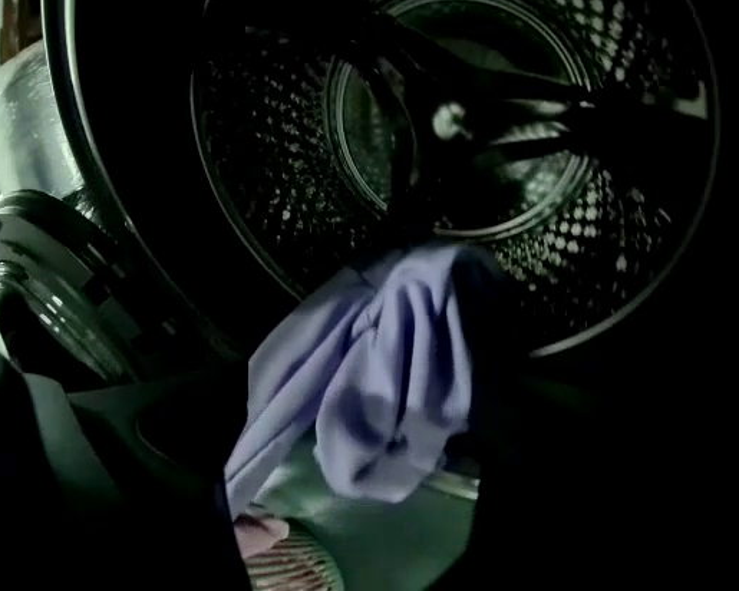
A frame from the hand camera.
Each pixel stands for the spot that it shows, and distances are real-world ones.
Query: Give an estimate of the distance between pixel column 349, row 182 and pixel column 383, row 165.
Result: 0.101 meters
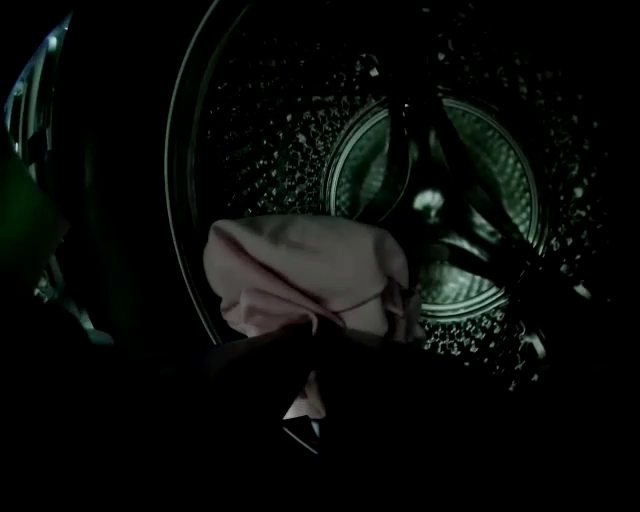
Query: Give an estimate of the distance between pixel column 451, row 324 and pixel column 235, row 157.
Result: 0.528 meters
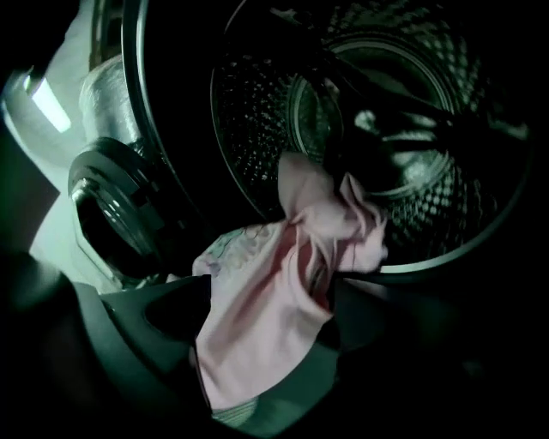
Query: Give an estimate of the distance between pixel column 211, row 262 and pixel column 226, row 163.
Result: 0.164 meters
